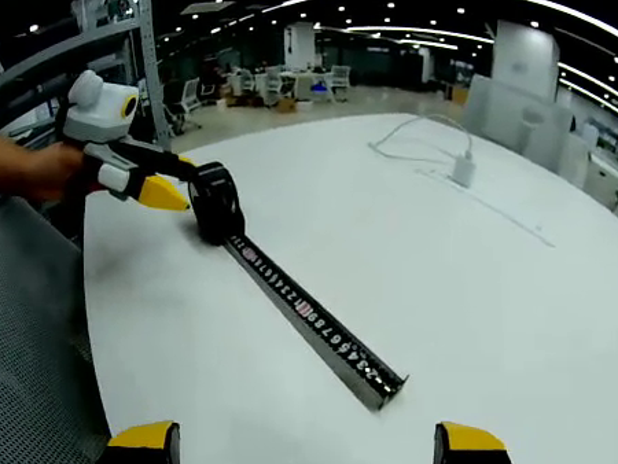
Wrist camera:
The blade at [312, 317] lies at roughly 0.229 meters from the camera.
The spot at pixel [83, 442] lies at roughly 0.133 meters from the camera.
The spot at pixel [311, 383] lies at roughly 0.190 meters from the camera.
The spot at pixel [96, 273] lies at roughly 0.291 meters from the camera.
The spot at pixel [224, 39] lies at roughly 4.357 meters from the camera.
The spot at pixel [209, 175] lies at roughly 0.308 meters from the camera.
